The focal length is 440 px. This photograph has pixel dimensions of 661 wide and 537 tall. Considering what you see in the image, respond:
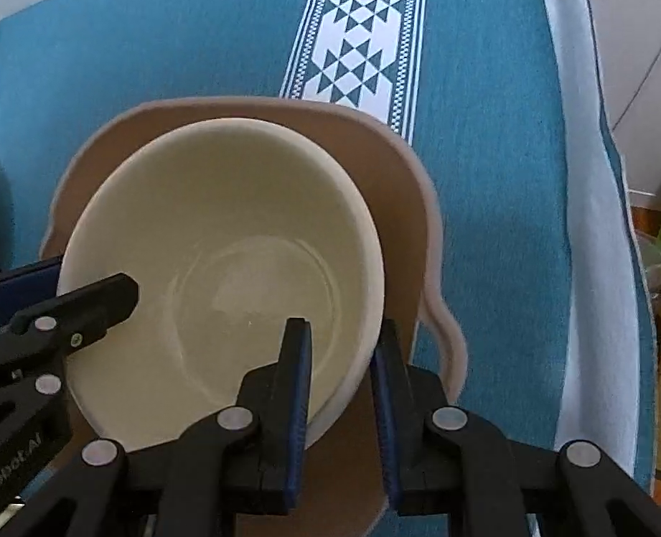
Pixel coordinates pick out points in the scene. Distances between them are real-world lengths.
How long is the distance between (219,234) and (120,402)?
0.228 feet

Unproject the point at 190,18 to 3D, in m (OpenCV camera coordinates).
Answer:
(-0.094, -0.163, 0.247)

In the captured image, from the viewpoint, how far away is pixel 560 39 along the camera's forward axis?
0.166 metres

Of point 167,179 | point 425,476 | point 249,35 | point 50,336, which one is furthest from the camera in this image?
point 249,35

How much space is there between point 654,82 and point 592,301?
563 millimetres

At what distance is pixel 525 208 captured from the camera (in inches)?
6.83

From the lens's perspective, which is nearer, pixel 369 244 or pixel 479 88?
pixel 369 244

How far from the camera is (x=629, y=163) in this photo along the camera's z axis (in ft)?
2.276

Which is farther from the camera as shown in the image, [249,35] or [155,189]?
[249,35]

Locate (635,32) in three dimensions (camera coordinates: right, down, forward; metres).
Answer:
(0.389, -0.285, 0.398)

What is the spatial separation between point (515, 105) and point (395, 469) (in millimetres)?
176

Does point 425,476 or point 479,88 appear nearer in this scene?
point 425,476

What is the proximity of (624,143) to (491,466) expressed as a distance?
801 millimetres

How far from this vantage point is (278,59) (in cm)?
22.1

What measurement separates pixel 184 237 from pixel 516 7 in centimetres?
20.8

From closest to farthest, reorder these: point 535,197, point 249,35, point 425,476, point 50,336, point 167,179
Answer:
1. point 425,476
2. point 50,336
3. point 167,179
4. point 535,197
5. point 249,35

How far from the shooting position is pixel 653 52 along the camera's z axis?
416 mm

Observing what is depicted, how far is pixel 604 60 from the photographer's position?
1.552 feet

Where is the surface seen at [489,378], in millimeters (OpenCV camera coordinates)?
(61, 44, 161)

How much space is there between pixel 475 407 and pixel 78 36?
0.371 m

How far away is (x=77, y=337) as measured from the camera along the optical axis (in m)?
0.117

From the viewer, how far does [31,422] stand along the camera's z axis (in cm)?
8.2

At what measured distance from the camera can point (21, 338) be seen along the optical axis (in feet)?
0.337
